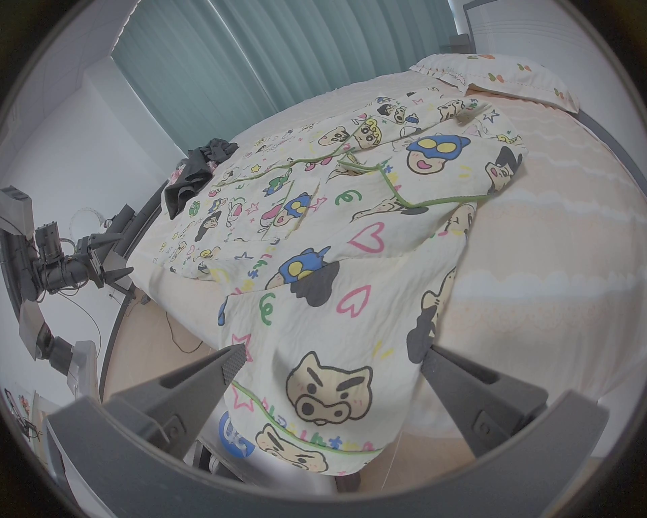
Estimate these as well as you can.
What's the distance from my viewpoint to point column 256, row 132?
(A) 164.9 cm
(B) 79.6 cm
B
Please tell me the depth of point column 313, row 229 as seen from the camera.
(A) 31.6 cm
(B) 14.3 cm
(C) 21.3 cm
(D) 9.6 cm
B
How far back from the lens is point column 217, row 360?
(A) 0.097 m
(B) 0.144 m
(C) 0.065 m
C
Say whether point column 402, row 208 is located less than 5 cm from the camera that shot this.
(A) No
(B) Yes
A
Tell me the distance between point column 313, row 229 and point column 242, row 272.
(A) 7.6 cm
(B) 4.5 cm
A
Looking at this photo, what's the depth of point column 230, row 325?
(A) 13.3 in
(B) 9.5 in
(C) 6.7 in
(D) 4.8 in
D
